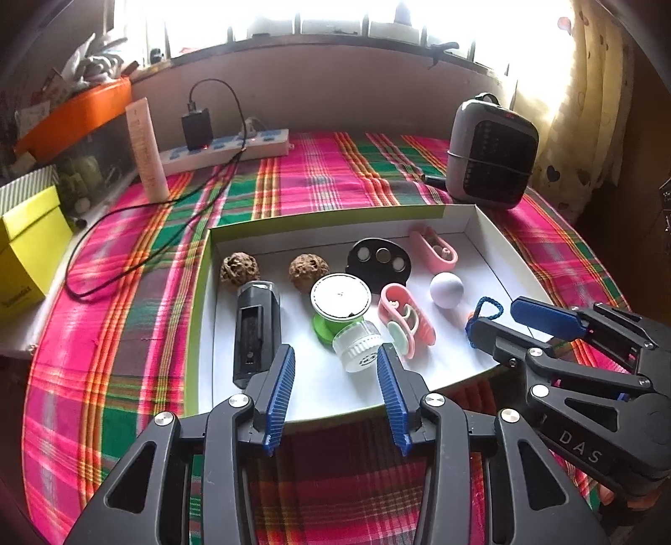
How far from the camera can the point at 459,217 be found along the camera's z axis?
0.22m

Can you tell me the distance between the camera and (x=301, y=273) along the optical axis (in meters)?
0.17

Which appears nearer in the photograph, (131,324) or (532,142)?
(131,324)

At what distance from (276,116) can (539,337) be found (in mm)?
568

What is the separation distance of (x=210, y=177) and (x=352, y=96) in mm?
352

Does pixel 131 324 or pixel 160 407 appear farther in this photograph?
pixel 131 324

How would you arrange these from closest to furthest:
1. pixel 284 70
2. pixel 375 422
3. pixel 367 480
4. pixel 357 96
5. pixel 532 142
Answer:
pixel 367 480, pixel 375 422, pixel 532 142, pixel 284 70, pixel 357 96

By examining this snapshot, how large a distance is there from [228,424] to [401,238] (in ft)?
0.67

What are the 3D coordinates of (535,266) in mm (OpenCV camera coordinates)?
(216, -20, 219)

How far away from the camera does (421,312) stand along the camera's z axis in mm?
158

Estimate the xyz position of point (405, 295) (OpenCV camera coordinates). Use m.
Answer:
(0.047, 0.007, 0.167)

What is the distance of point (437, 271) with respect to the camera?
0.20 metres

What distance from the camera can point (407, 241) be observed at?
0.736 feet

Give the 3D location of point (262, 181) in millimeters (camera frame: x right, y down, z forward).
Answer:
(-90, -127, 293)

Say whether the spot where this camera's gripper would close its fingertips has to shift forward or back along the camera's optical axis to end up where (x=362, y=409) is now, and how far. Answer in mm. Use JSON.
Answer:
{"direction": "back", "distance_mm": 29}

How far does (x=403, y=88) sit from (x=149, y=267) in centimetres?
57.9

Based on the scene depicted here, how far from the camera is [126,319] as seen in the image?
0.16 metres

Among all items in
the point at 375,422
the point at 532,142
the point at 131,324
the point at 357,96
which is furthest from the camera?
the point at 357,96

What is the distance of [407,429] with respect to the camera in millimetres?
70

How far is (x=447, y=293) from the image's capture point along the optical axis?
0.17 m

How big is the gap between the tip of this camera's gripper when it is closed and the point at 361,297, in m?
0.03

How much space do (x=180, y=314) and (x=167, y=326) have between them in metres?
0.01

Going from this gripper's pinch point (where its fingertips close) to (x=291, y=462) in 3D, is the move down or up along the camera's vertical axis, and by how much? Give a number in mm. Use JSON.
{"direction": "down", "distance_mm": 60}

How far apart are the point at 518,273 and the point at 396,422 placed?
0.17 m

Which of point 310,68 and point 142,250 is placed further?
point 310,68

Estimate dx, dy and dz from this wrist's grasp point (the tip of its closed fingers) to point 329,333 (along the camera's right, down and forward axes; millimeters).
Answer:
(-3, -5, 28)

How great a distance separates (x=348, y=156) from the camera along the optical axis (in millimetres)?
363
